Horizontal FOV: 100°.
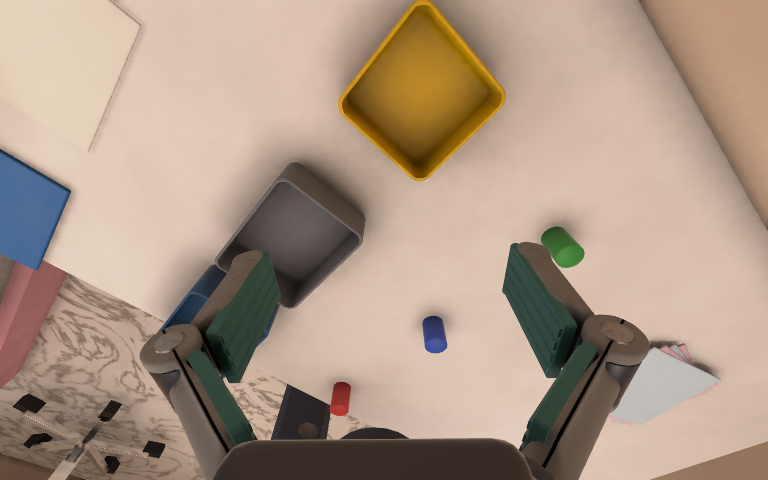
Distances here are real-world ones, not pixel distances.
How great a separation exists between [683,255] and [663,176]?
106mm

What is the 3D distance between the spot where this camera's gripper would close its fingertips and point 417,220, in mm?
193

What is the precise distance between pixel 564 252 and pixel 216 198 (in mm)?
334

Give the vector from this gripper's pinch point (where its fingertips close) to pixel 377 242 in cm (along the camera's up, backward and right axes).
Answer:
(1.0, -20.3, -0.9)

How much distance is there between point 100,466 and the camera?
78.71 inches

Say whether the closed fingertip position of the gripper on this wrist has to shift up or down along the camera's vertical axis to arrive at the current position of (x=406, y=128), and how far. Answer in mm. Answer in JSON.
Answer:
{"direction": "up", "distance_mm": 107}

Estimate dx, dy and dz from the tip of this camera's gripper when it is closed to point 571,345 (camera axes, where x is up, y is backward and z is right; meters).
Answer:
(-0.020, 0.036, 0.056)

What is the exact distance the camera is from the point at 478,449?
0.105ft

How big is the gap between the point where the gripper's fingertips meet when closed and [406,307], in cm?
26.1

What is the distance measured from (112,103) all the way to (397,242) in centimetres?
27.7

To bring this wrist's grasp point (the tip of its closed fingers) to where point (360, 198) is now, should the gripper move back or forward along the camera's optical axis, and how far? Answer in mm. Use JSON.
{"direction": "forward", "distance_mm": 176}

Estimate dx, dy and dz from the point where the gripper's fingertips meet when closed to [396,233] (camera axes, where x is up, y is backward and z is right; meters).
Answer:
(0.019, -0.196, 0.011)

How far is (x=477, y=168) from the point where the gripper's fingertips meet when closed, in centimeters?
19.5

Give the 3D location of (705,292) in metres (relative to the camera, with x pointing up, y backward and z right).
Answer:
(-0.060, -0.367, 0.366)

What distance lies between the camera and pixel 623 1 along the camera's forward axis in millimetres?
229

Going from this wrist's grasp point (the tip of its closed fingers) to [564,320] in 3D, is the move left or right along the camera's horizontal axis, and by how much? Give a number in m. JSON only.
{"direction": "right", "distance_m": 0.049}

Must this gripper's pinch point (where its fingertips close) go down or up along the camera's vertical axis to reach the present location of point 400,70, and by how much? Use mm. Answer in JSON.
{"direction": "up", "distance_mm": 145}

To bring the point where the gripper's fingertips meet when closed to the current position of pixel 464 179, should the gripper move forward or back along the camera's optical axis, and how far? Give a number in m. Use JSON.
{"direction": "forward", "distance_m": 0.164}

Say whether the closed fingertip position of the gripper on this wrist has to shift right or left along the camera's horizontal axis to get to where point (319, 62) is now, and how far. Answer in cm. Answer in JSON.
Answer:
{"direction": "left", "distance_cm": 5.3}

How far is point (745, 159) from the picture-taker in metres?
0.268
